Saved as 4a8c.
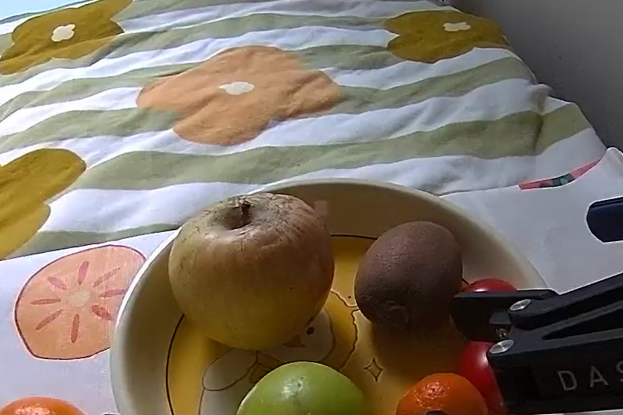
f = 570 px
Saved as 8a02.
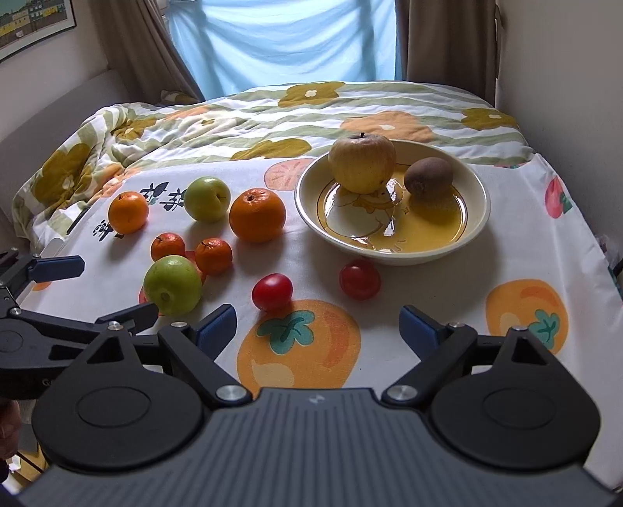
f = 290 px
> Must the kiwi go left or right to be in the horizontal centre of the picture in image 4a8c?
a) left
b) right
a) left
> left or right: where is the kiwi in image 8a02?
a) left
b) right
b) right
